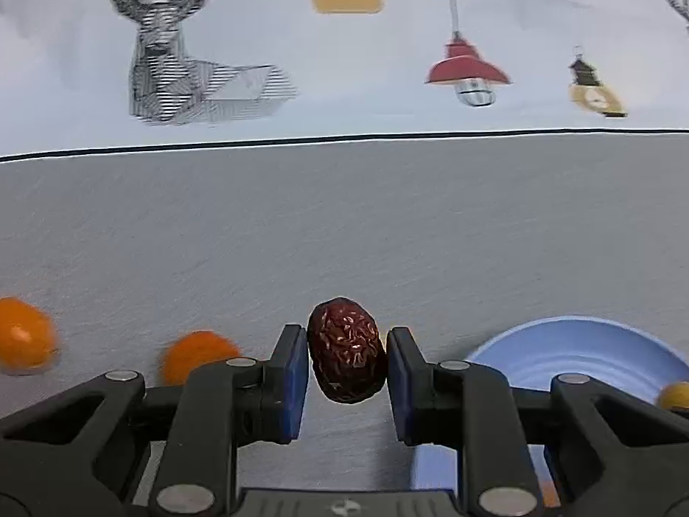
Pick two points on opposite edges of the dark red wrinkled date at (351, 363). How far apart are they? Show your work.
Actual span ≈ 3.1 cm
Endpoints: (336, 298), (360, 402)
Apparent span = sqrt((360 - 336)^2 + (402 - 298)^2) = 107 px
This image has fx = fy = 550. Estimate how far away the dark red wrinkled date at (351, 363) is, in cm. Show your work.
Distance from the camera = focal length * actual span / apparent span = 550 * 3.1 / 107 = 15.9 cm
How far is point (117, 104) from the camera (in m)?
0.378
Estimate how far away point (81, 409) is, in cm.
8.1
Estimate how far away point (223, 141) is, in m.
0.376
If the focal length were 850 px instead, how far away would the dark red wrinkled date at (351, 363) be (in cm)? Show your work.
Distance from the camera = focal length * actual span / apparent span = 850 * 3.1 / 107 = 24.6 cm
